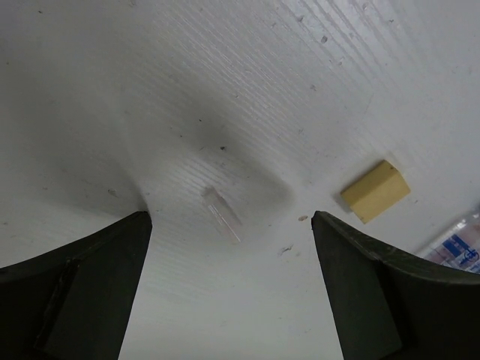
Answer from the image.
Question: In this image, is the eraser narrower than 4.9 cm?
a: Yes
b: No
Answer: a

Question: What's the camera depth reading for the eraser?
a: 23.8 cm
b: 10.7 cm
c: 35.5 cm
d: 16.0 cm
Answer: d

